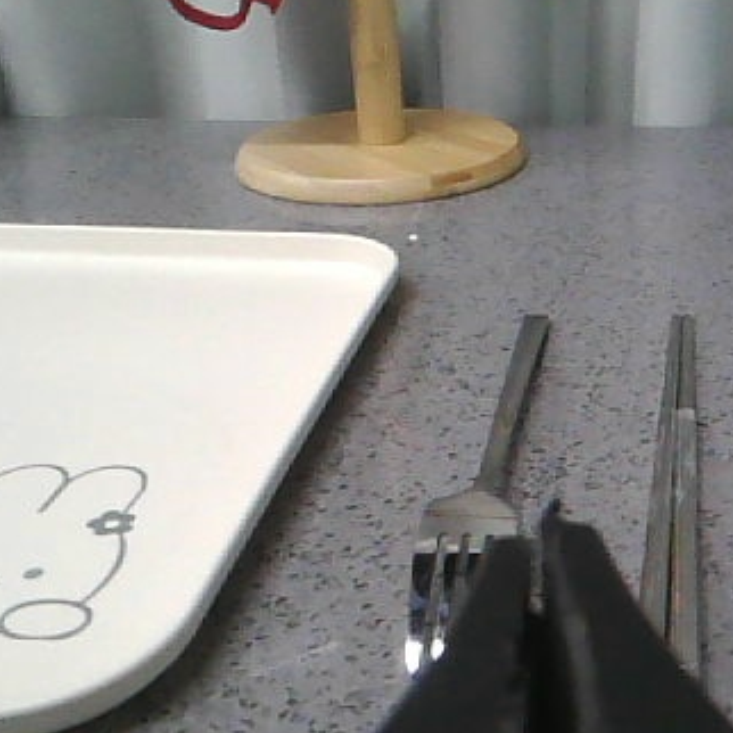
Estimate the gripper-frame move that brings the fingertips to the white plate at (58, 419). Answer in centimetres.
14.5 to the left, 8.0 down, 20.8 forward

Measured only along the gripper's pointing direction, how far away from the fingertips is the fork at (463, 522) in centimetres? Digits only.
13.1

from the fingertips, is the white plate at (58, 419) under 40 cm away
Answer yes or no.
yes

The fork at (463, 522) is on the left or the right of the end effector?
left

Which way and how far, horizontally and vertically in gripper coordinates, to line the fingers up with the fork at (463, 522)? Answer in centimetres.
1.8 to the left, 6.9 down

